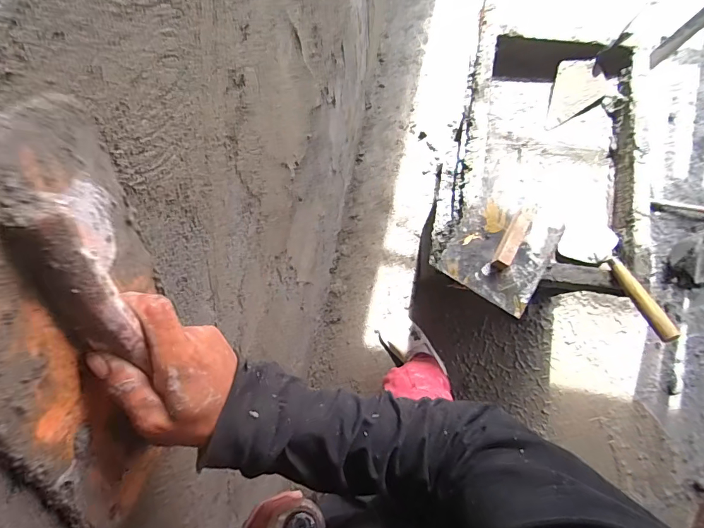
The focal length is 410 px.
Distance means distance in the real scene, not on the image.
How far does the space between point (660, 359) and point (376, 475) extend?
4.920ft

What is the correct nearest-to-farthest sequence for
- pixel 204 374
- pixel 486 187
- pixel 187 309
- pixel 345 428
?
pixel 204 374 < pixel 345 428 < pixel 187 309 < pixel 486 187

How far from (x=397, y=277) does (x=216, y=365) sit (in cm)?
124.9

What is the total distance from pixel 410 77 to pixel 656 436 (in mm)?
1612

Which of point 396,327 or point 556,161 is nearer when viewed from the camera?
point 556,161

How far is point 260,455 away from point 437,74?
1.680 m

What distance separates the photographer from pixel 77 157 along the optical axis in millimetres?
259

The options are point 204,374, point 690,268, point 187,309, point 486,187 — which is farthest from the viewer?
point 690,268

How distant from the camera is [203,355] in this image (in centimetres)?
30.8

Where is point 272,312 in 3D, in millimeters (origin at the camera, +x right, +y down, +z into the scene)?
(-154, 95, 821)

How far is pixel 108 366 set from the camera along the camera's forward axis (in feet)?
0.954

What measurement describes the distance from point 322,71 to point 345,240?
77.8cm

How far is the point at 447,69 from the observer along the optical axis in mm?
1656

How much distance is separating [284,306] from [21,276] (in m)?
0.682

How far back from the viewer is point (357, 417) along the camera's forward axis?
1.230 feet

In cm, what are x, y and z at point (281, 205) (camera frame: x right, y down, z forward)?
(-12.3, -10.4, 73.5)

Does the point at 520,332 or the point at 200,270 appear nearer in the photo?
the point at 200,270

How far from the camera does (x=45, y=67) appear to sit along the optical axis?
0.235 meters

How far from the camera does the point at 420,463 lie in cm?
38.1

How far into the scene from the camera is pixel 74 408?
29.7cm

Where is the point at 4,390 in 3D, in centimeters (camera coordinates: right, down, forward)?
(-19.0, 6.9, 23.9)

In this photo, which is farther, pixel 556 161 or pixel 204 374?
pixel 556 161

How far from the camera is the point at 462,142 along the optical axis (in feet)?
3.534
